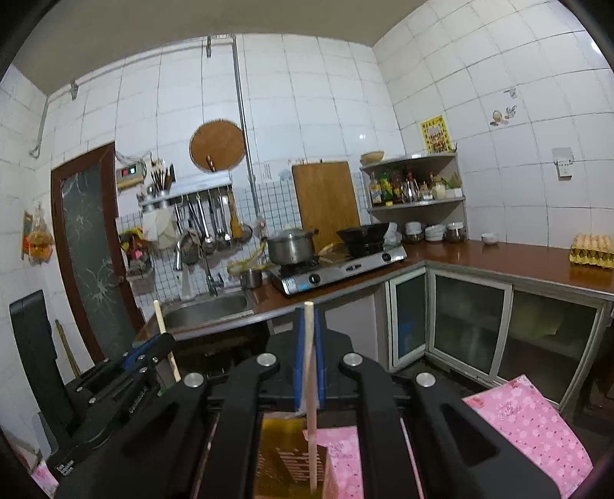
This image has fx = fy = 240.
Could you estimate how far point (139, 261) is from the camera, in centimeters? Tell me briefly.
Seen from the camera, point (139, 261) lies at a depth of 110.4 centimeters.
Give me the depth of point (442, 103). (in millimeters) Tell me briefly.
The z-distance from the camera to point (442, 103) is 1301 millimeters.
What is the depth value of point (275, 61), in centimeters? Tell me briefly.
In camera coordinates, point (275, 61) has a depth of 138.3 centimeters.
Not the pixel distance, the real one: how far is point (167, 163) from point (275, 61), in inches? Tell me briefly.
The straight-line distance between point (167, 163) and point (275, 61) is 44.5 inches.
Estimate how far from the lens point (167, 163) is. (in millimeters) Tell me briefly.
The distance from the camera to point (167, 163) is 1224 millimeters.
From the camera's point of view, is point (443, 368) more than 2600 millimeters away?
No
